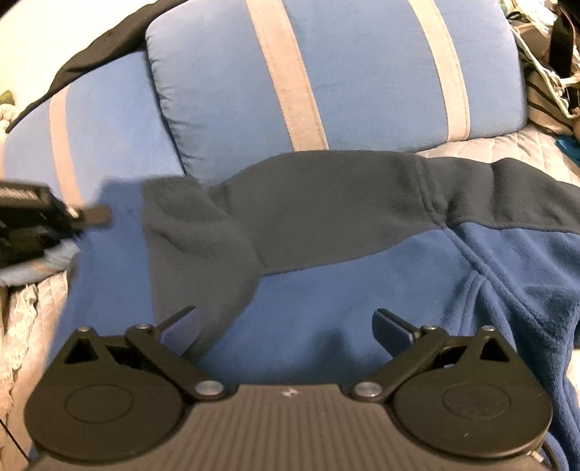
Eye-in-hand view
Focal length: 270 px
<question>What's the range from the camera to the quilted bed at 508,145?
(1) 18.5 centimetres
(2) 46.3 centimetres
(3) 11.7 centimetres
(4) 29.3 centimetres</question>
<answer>(4) 29.3 centimetres</answer>
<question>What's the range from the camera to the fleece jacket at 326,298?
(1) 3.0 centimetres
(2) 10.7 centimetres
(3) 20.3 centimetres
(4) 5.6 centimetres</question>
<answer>(3) 20.3 centimetres</answer>
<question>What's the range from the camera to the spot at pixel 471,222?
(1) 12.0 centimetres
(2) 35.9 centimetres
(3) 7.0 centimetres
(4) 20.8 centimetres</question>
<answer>(4) 20.8 centimetres</answer>
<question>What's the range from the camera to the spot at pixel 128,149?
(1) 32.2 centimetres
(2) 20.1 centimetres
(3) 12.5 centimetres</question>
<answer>(1) 32.2 centimetres</answer>
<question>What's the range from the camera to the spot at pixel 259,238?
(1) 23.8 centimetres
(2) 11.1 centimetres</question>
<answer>(1) 23.8 centimetres</answer>
